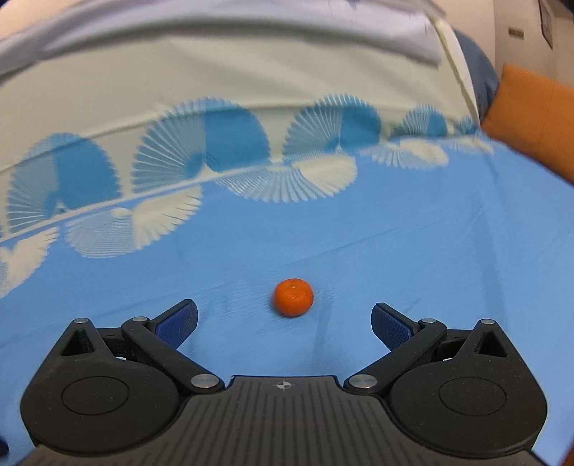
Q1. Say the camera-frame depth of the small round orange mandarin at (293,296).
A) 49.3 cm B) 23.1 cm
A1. B

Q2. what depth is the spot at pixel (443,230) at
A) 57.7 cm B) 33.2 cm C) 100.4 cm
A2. B

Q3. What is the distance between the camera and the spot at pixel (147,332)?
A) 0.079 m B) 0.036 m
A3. A

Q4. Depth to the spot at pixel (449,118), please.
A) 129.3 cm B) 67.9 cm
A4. B

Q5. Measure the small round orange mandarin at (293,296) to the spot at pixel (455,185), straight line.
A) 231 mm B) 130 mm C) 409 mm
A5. C

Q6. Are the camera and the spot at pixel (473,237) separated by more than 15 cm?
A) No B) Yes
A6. B

